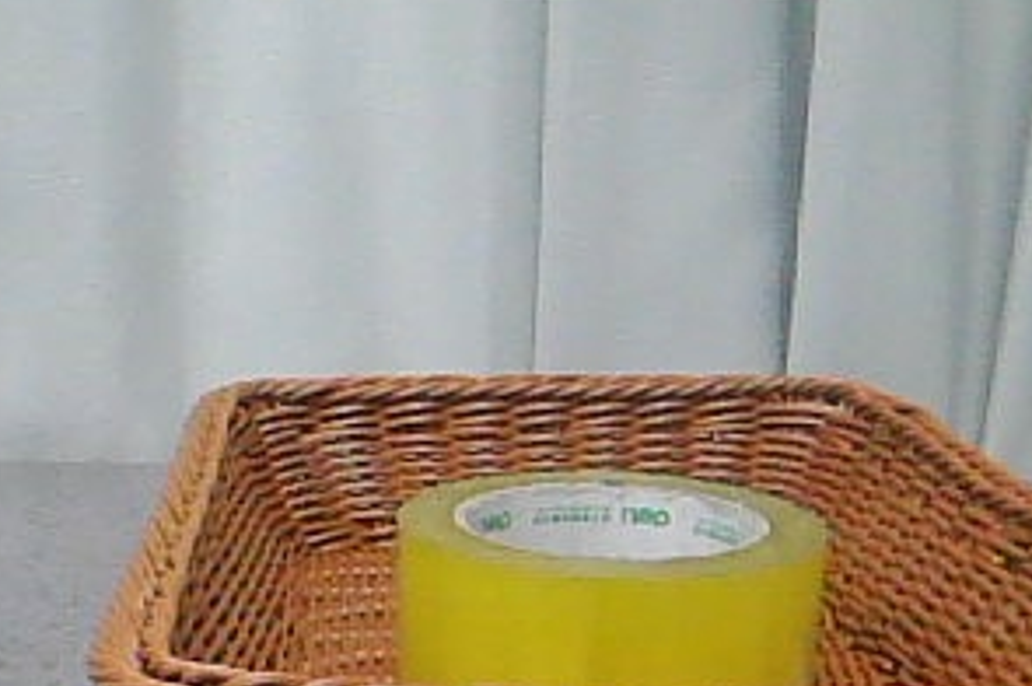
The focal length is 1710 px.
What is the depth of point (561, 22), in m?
0.731
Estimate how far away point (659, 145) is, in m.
0.751
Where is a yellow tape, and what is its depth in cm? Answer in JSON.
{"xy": [543, 579], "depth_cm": 39.5}
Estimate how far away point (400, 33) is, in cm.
73.1
